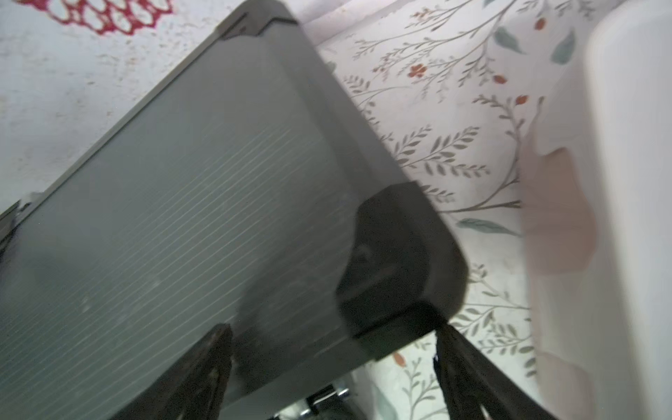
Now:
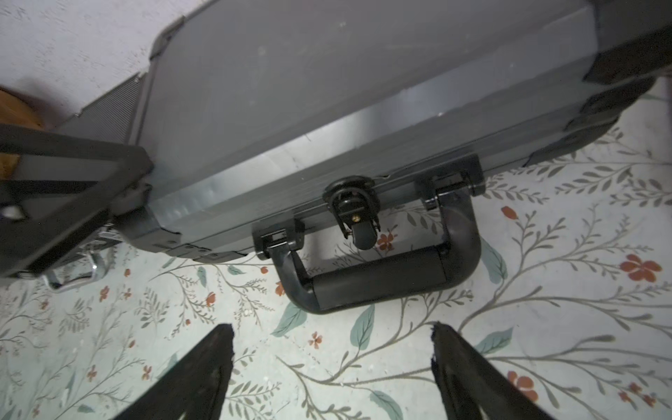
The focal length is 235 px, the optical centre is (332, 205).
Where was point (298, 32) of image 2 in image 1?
[143, 251]
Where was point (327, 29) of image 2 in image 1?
[168, 258]
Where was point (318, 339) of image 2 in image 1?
out of view
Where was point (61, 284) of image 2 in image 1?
out of view
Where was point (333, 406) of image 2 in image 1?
out of view
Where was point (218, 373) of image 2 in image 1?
on the gripper
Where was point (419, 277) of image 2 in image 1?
out of view
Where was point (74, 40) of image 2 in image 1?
out of view
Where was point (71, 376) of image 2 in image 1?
out of view
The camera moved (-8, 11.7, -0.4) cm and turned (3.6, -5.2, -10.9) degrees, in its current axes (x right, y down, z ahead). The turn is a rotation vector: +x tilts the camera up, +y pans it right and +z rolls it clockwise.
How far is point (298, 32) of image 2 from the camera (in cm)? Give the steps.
Same point in image 1: (143, 251)
Lens distortion: small, but non-square pixels can throw off triangulation
Estimated depth ≈ 15.1 cm
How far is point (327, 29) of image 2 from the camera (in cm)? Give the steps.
Same point in image 1: (168, 258)
Lens distortion: small, but non-square pixels can throw off triangulation
Estimated depth ≈ 14.0 cm
